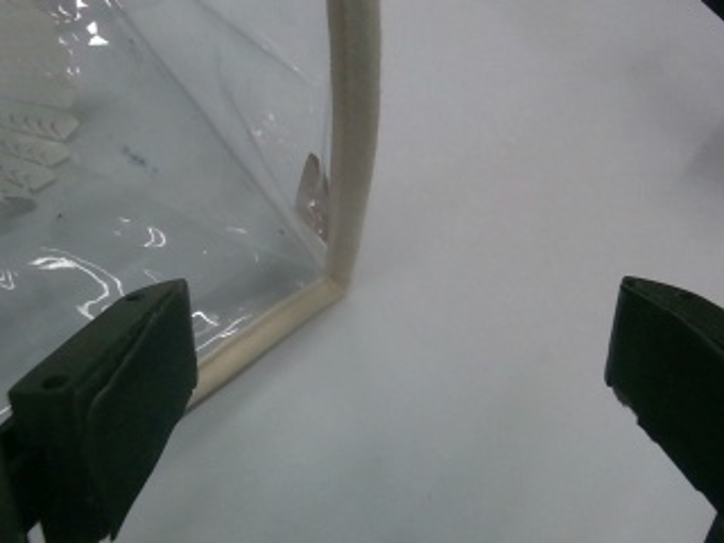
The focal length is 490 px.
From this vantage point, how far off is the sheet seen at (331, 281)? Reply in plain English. Estimated at 19.0 cm.
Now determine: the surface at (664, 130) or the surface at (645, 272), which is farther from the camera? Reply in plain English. The surface at (664, 130) is further.
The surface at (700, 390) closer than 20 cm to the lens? Yes
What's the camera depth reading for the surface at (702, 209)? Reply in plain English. Looks like 32.6 cm.
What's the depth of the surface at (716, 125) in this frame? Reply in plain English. The depth is 38.4 cm.
